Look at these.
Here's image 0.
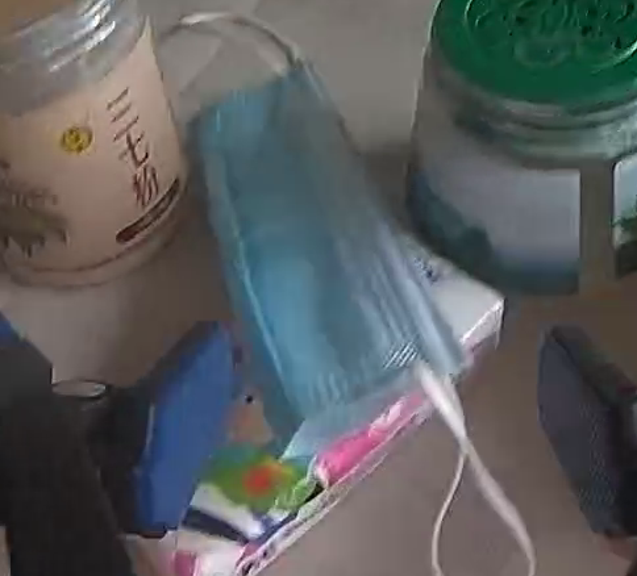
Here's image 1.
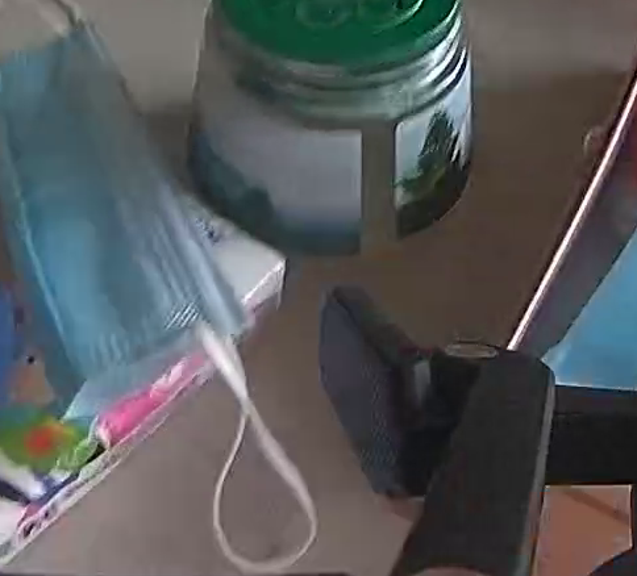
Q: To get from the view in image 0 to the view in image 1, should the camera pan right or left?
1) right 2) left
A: 1
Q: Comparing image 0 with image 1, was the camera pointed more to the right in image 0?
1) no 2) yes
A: 1
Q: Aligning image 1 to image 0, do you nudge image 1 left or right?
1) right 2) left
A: 1
